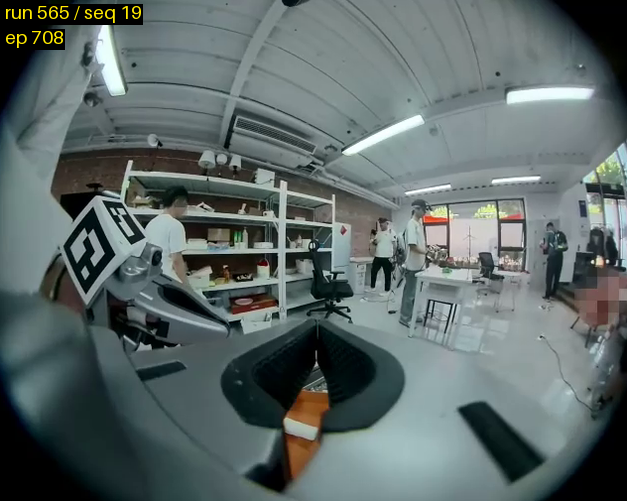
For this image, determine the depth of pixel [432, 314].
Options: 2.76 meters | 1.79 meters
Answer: 1.79 meters
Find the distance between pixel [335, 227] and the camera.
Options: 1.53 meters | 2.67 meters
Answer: 2.67 meters
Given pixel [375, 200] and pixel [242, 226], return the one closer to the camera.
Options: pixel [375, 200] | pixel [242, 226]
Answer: pixel [242, 226]
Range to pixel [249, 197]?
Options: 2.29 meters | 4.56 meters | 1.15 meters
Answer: 2.29 meters
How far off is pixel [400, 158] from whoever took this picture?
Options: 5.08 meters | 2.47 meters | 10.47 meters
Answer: 2.47 meters
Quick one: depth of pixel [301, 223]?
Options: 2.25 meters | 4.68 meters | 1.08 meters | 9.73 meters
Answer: 2.25 meters
